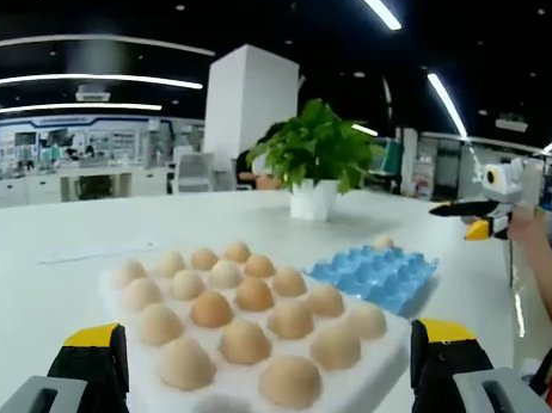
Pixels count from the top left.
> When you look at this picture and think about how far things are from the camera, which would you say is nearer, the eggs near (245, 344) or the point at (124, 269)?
eggs near (245, 344)
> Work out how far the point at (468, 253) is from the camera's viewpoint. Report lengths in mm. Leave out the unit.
516
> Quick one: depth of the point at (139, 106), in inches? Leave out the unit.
206.8
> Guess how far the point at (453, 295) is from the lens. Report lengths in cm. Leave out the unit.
32.1
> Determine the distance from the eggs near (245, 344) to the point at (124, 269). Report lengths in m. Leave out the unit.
0.171
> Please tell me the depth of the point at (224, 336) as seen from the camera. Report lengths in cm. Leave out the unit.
17.3
